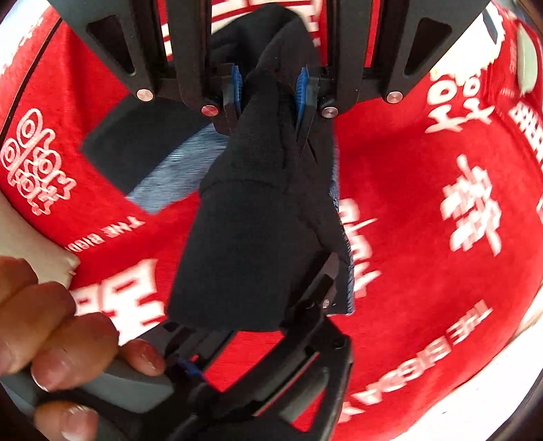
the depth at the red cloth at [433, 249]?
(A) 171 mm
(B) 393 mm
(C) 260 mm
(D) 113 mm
C
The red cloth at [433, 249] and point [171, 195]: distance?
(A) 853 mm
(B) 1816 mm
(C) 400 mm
C
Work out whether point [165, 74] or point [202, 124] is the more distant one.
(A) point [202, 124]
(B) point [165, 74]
A
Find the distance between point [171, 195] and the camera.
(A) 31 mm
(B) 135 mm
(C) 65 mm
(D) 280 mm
D
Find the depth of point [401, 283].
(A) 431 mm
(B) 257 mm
B
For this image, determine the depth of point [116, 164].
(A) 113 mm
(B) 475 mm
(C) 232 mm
C
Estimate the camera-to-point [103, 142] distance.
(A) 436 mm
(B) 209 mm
B
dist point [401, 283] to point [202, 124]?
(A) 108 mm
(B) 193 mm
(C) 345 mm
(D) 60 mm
C
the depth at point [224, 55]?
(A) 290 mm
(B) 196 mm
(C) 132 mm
B
